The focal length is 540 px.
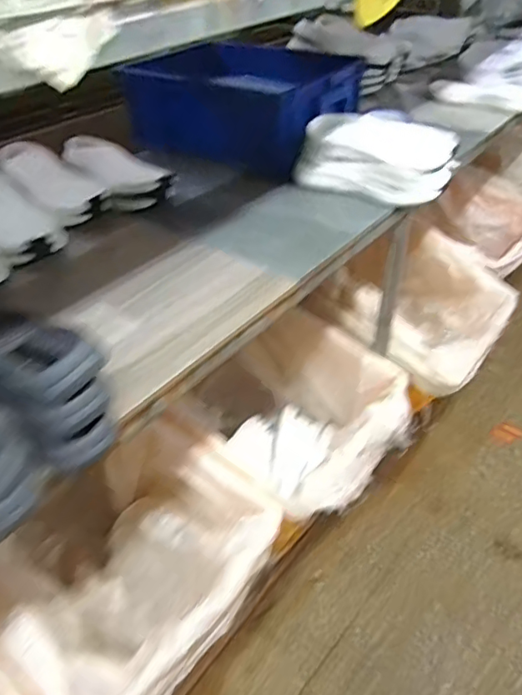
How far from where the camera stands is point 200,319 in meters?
0.76

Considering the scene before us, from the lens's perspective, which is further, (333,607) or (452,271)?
(452,271)

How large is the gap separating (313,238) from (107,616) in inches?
36.69

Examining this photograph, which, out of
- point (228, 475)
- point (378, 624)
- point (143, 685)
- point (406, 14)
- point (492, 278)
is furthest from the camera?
point (406, 14)

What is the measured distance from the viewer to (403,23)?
2.01m

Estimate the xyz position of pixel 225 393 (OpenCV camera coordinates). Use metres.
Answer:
(-0.114, 0.149, 1.735)

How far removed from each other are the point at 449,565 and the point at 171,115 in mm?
1325

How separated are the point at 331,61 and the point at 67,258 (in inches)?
29.33

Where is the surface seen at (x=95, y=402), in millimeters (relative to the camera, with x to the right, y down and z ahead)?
(-165, 55, 539)

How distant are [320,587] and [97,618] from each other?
56.6 cm

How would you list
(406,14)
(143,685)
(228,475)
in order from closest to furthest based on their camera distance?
1. (143,685)
2. (228,475)
3. (406,14)

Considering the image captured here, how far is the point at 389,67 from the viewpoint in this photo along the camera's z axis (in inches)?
60.18

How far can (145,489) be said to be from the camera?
1.23 metres

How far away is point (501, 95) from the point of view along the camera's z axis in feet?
4.82

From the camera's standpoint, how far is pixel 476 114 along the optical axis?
146.2 cm

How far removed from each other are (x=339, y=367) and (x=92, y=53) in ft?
3.50

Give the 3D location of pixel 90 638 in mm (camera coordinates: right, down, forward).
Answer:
(-377, 644, 1191)

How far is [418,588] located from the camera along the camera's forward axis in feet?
4.65

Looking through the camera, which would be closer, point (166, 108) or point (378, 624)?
point (166, 108)

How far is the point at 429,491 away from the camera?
164.1 cm

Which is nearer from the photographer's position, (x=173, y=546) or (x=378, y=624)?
(x=173, y=546)

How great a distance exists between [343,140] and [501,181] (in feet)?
4.08

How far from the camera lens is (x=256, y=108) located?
1075mm
